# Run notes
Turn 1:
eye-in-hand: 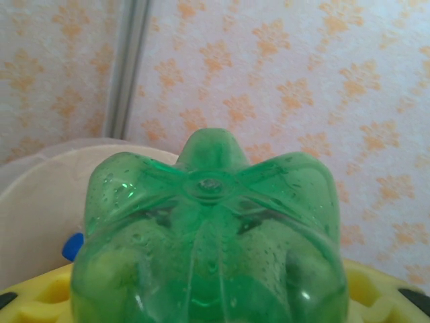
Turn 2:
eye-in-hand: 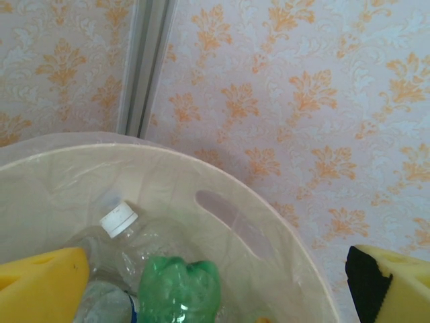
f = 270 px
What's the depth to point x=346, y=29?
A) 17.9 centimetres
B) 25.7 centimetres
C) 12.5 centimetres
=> B
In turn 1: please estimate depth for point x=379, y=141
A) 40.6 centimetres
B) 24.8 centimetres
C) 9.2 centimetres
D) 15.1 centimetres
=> A
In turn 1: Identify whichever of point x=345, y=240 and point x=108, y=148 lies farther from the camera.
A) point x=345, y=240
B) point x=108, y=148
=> A
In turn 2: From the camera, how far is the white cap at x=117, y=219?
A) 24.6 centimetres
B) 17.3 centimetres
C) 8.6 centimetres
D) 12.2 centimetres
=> A
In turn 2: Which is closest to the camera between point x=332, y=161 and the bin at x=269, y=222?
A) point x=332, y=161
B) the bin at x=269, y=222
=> B
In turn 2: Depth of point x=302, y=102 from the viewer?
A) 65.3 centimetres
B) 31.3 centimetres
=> B
